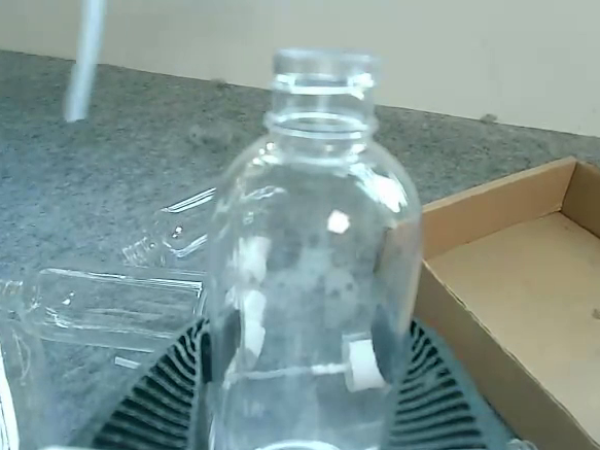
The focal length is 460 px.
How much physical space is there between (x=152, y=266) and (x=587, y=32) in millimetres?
370

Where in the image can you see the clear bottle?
(311, 289)

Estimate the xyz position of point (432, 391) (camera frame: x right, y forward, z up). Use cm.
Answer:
(3.1, 11.0, -3.9)

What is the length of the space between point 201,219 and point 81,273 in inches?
3.22

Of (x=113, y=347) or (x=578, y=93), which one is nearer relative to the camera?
(x=113, y=347)

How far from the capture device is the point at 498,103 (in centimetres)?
42.0

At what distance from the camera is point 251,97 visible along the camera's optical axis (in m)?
0.470

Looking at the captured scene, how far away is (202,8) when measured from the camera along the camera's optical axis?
0.458 metres

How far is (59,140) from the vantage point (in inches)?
15.94

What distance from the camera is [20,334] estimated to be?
0.248m

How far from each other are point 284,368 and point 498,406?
128mm

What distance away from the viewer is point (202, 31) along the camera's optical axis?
0.472 metres

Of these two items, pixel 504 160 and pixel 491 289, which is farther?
pixel 504 160

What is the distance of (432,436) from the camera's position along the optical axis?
10.0 cm

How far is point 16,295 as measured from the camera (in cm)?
27.0

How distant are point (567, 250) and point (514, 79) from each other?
178 millimetres

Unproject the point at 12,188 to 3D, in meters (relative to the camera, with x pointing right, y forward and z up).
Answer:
(-0.214, 0.350, 0.027)

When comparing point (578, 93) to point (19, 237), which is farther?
point (578, 93)
